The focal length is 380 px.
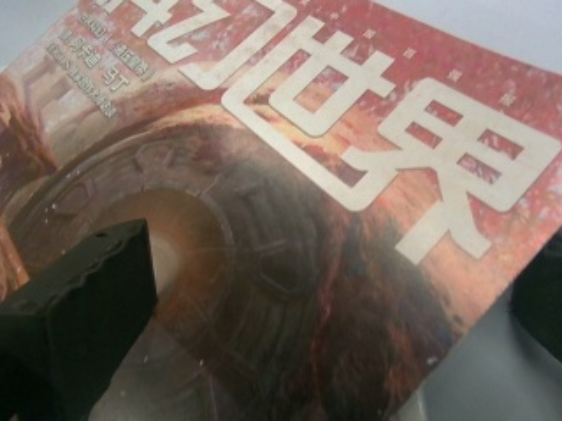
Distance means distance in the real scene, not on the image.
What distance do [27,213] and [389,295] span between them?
0.368 ft

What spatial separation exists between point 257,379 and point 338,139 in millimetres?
54

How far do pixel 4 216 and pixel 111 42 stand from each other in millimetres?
70

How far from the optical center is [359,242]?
7.7cm

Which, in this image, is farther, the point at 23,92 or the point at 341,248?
the point at 23,92

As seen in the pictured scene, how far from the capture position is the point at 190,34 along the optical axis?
0.131 m

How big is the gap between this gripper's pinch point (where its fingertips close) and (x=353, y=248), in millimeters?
35

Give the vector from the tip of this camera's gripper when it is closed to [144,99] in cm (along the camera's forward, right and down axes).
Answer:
(1.4, -5.8, -4.3)

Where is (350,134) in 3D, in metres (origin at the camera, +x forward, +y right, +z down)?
(0.086, 0.016, -0.017)

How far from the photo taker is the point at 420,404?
7.1cm

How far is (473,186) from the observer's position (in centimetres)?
7.3

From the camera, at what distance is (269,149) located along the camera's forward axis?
0.104m

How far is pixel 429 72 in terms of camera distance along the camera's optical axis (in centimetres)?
8.5

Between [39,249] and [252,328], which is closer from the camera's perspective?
[252,328]

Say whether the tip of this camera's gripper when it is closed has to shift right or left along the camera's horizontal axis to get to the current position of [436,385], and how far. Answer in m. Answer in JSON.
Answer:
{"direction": "right", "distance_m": 0.024}

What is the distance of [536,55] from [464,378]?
0.099 metres

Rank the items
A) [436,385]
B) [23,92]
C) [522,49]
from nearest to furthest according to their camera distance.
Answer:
[436,385], [522,49], [23,92]

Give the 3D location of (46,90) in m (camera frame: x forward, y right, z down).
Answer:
(0.143, -0.085, -0.044)

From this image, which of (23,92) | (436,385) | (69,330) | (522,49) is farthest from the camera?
(23,92)

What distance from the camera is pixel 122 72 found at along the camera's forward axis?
0.134 m

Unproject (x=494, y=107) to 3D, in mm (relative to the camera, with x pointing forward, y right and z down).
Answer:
(80, 46, -22)

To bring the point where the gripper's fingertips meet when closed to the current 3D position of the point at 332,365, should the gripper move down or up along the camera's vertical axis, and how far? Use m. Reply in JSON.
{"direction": "down", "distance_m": 0.023}

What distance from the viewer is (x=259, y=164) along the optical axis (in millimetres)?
104

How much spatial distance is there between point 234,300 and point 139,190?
0.049m

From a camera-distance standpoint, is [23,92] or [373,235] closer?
[373,235]

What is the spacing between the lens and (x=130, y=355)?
0.084 metres
